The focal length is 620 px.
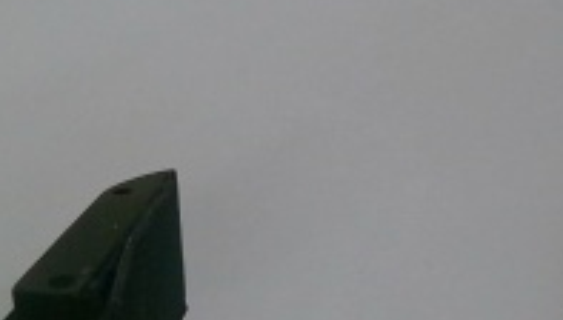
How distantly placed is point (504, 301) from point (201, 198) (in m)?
0.13

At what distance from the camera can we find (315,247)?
24.6cm

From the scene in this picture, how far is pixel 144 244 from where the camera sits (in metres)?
0.09

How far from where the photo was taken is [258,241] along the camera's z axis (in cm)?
24.4

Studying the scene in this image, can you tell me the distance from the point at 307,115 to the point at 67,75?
10.5cm

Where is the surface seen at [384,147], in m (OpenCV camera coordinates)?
(0.047, -0.006, 0.279)

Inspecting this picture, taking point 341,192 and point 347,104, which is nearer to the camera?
point 341,192

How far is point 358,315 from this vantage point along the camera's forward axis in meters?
0.23

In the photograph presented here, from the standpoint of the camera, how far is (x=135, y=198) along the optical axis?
9.3 centimetres

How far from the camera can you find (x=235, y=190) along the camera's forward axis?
0.837 feet

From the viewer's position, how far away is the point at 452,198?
0.884 feet

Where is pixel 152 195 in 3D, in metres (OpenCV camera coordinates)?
(-0.019, 0.005, 0.093)

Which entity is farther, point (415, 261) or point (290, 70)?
point (290, 70)

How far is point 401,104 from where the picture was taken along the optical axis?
0.964ft

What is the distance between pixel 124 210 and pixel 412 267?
18.0cm

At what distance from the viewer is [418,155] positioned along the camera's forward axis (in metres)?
0.28

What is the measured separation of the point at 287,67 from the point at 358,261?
0.10 metres

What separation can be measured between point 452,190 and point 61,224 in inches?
6.43

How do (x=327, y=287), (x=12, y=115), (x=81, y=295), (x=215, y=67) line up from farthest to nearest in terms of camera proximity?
(x=215, y=67)
(x=12, y=115)
(x=327, y=287)
(x=81, y=295)

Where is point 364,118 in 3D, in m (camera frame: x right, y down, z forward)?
(0.039, -0.019, 0.286)

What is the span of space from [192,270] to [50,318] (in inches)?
6.56

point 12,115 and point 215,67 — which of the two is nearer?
point 12,115

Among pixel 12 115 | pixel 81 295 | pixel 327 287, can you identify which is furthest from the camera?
pixel 12 115
